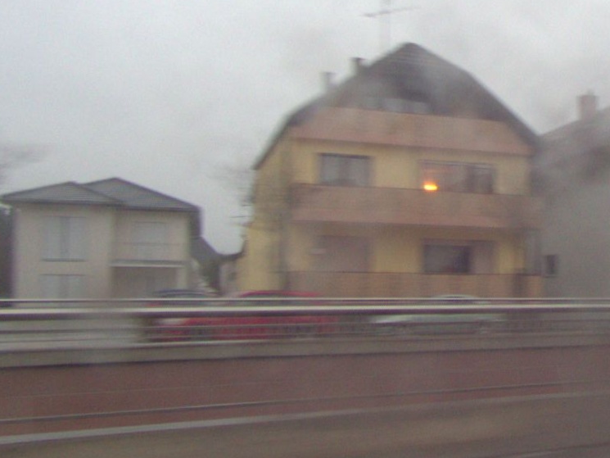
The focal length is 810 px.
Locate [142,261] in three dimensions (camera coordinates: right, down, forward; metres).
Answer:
(-9.02, 1.87, 49.31)

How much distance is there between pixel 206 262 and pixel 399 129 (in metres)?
50.6

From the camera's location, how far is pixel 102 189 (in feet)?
155

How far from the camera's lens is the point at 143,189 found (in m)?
51.1

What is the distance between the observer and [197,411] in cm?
1328

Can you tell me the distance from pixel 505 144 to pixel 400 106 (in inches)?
168

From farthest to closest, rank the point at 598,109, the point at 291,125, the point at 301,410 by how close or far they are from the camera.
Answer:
1. the point at 598,109
2. the point at 291,125
3. the point at 301,410

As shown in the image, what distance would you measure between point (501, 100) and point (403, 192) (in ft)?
17.5

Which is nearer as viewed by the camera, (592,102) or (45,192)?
(592,102)

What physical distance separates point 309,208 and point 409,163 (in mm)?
4454

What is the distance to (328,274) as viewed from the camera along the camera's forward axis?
27.0 m

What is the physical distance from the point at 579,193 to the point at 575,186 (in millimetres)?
466

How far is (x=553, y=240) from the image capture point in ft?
118

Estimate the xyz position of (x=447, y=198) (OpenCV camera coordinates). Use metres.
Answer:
(4.97, -1.03, 27.83)

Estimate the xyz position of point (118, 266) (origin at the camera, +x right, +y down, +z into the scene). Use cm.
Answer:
(-1029, 212, 4914)

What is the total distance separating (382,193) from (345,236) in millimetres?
2190

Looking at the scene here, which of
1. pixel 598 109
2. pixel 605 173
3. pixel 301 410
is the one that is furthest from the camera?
pixel 598 109

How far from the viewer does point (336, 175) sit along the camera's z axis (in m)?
29.1

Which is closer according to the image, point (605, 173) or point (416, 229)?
point (416, 229)

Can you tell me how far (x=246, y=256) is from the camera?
44.7 m

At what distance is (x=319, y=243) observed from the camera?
28.5m

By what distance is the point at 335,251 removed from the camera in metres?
28.6
